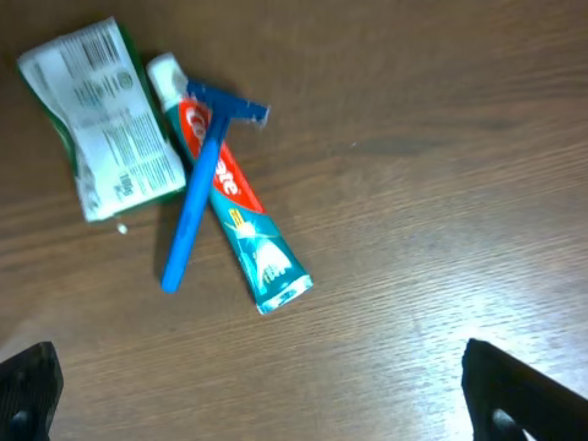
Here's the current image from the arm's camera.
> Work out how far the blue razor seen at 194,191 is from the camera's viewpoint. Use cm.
roughly 19.3 centimetres
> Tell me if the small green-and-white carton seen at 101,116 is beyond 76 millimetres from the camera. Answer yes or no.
yes
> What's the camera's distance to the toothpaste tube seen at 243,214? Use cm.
roughly 20.9 centimetres
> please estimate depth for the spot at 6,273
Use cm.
roughly 21.8 centimetres
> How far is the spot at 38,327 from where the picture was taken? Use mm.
roughly 224 millimetres
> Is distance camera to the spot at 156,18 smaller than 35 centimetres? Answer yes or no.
yes
